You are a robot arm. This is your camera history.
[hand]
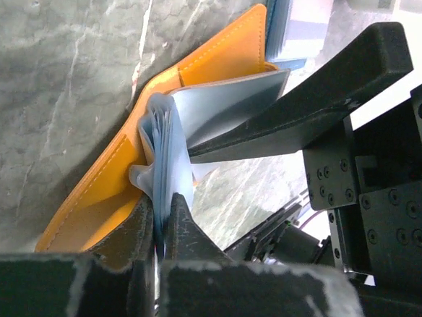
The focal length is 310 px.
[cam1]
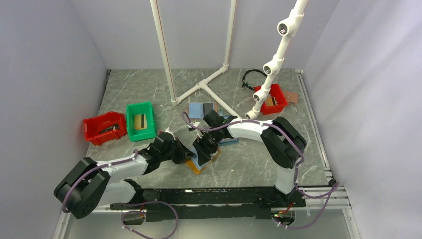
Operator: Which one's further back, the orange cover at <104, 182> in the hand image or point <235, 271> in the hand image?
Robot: orange cover at <104, 182> in the hand image
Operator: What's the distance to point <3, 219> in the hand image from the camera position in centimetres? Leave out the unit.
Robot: 11.2
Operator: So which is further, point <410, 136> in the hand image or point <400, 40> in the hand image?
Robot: point <410, 136> in the hand image
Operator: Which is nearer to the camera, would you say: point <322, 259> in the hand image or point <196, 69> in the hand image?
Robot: point <196, 69> in the hand image
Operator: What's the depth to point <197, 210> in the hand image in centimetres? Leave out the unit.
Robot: 25.3
